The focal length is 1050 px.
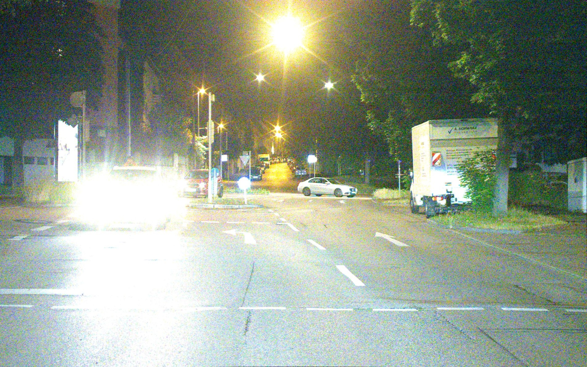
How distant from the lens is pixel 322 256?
1848cm

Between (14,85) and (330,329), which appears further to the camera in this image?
(14,85)

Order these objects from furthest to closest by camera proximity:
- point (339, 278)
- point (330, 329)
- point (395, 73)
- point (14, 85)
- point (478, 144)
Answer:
point (14, 85)
point (395, 73)
point (478, 144)
point (339, 278)
point (330, 329)

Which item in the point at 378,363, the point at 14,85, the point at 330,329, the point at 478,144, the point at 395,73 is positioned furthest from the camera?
the point at 14,85

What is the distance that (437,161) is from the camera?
3160 centimetres

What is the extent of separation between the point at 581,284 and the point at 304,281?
3844 millimetres

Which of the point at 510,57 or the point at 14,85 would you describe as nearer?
the point at 510,57

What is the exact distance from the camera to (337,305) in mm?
11949

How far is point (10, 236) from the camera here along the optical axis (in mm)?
22243

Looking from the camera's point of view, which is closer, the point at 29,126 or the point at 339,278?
the point at 339,278

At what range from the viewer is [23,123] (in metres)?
53.5

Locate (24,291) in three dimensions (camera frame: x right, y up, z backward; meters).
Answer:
(-3.30, -1.37, -12.96)

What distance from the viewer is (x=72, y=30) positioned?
50.2m

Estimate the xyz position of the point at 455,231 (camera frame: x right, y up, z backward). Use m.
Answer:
(4.21, -1.33, -26.87)

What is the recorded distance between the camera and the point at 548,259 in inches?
715

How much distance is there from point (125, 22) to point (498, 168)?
4830cm

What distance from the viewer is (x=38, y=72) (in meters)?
48.1

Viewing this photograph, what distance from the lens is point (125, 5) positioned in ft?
240

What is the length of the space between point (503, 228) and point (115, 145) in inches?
1828

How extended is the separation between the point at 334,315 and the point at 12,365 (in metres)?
3.97

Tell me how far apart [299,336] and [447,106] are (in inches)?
1330

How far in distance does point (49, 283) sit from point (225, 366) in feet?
20.6

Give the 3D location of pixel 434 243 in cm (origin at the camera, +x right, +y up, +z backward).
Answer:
(305, -136, -2235)
